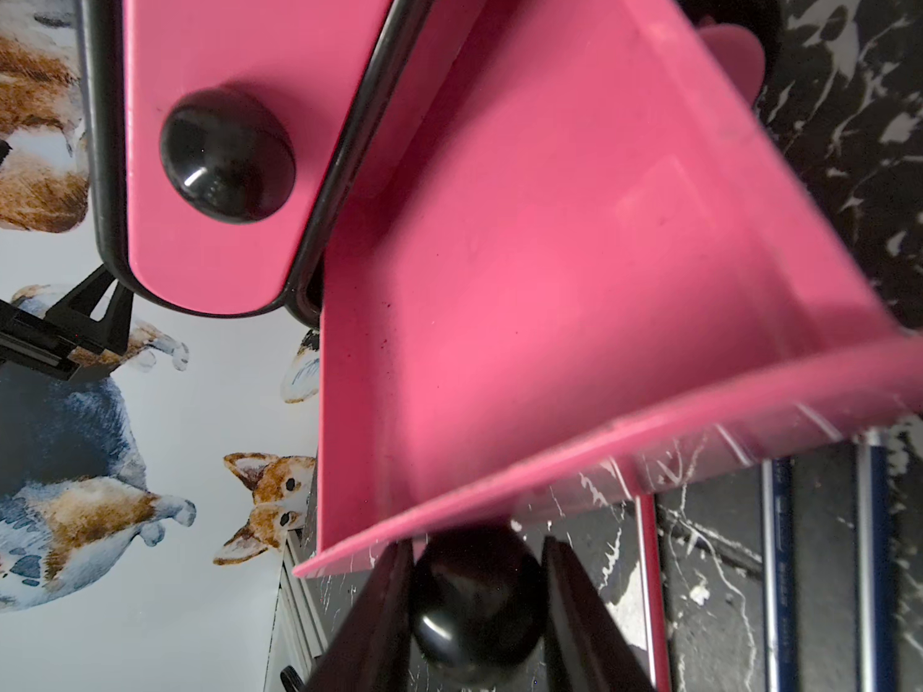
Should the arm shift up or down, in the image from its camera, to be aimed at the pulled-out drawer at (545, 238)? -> up
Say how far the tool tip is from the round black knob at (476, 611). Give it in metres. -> 0.021
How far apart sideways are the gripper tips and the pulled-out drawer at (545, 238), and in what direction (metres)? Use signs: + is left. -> -0.017
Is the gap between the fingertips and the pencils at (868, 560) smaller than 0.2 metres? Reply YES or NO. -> YES
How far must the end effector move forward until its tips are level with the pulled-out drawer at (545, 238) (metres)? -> 0.052
